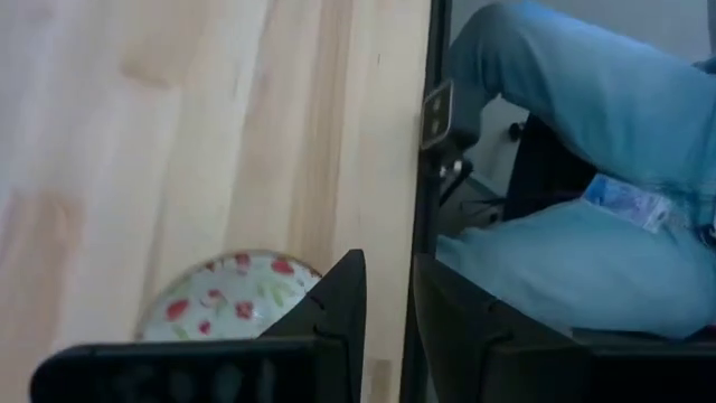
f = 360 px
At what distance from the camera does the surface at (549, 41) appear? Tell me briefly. 58 centimeters from the camera.
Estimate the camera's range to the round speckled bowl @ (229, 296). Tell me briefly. The depth is 25 centimeters.
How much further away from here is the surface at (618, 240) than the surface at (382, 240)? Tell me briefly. Close to 23 centimeters.
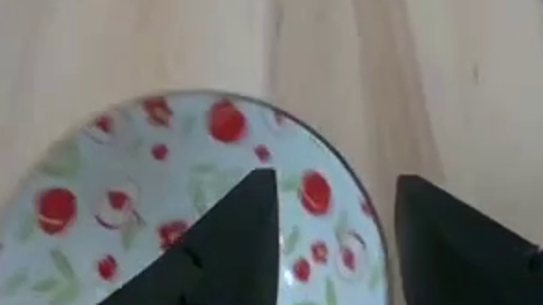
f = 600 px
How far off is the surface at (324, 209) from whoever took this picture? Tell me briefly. I'd estimate 24 centimeters.
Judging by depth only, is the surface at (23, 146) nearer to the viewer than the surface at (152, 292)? no
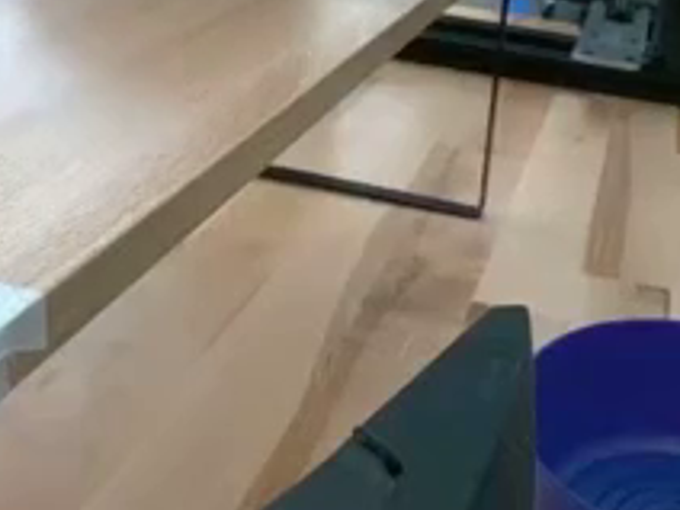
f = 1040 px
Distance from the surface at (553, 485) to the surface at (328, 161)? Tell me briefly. Estimated: 34 centimeters.
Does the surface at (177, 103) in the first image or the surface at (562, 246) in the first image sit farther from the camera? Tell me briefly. The surface at (562, 246) in the first image is deeper.
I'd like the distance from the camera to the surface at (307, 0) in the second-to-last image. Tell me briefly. Depth: 34 centimeters.
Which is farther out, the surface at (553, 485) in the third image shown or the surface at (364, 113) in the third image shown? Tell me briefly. The surface at (364, 113) in the third image shown is farther.
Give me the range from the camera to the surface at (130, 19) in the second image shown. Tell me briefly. Roughly 32 centimeters from the viewpoint.
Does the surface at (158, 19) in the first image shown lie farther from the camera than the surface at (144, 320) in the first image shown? yes
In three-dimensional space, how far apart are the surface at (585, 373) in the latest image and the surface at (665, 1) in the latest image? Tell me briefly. 45 centimeters
